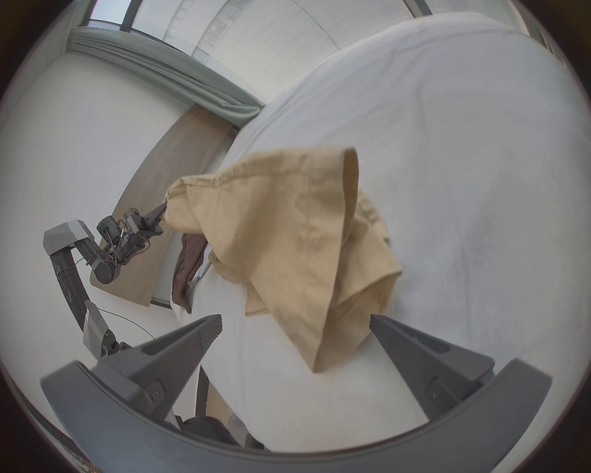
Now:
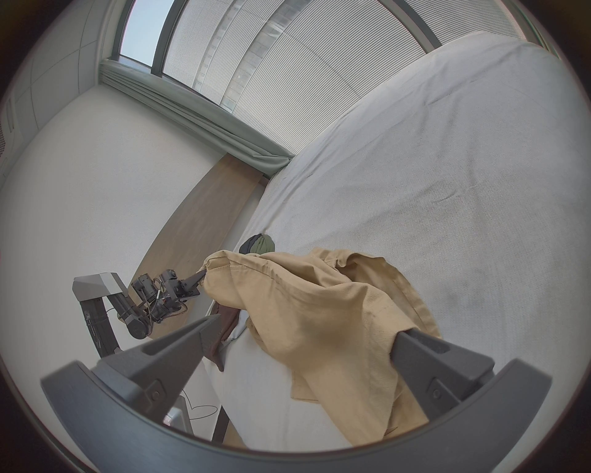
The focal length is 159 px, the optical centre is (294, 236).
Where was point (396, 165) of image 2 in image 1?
[353, 96]
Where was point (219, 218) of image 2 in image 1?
[185, 170]
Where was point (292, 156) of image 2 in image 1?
[263, 106]
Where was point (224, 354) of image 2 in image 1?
[191, 296]
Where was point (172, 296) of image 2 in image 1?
[135, 231]
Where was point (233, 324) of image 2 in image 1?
[198, 262]
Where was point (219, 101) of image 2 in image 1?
[191, 52]
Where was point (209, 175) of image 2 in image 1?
[176, 127]
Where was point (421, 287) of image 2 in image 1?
[363, 180]
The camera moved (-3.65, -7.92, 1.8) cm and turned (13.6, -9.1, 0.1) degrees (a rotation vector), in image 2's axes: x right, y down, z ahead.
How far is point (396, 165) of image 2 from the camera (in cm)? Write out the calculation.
In image 1: (353, 96)
Lens distortion: too large to triangulate
Estimated depth ≈ 26.1 cm
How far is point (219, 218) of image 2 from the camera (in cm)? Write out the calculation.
In image 1: (185, 170)
Lens distortion: too large to triangulate
Estimated depth ≈ 106.6 cm
